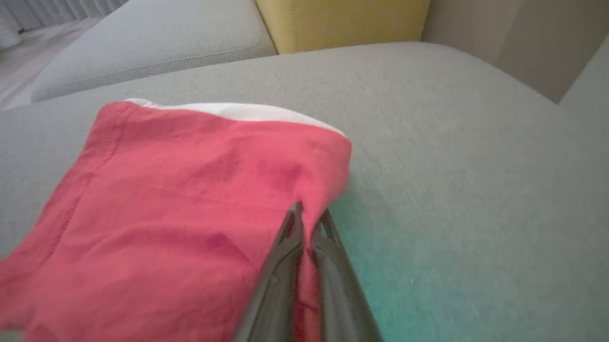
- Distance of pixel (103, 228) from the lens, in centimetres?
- Close to 10.6cm.
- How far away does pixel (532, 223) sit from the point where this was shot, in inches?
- It's roughly 5.9in from the lens.
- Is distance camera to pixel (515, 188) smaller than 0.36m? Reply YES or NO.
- YES
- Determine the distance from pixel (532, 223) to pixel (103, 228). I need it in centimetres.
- Best guess: 24.8cm.
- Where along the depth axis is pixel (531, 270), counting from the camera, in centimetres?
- It's roughly 13.1cm from the lens.
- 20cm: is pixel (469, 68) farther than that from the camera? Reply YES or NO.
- YES
